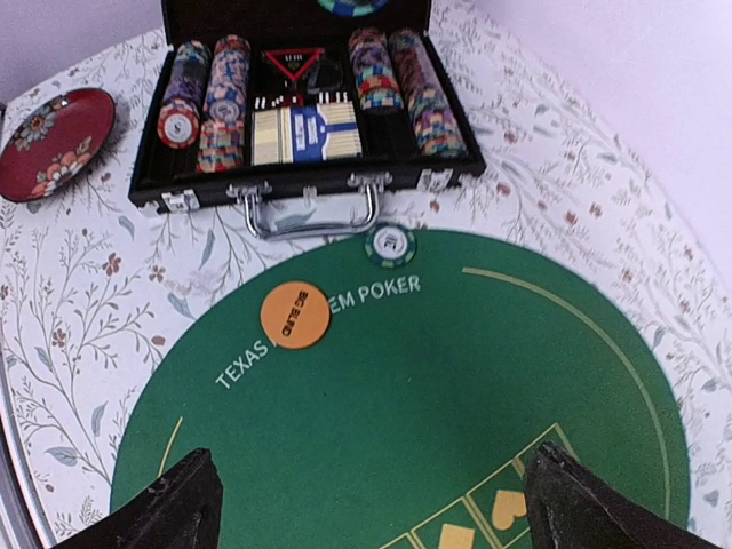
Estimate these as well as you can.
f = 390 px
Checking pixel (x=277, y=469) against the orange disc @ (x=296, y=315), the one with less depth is pixel (x=277, y=469).
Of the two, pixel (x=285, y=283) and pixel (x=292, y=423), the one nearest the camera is pixel (x=292, y=423).
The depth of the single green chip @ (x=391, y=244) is 301 millimeters.
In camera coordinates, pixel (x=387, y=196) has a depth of 325 millimeters.
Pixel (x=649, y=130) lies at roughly 366 millimeters from the camera.
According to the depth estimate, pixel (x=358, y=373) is 261 millimeters from the camera.
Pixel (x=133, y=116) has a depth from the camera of 339 millimeters.
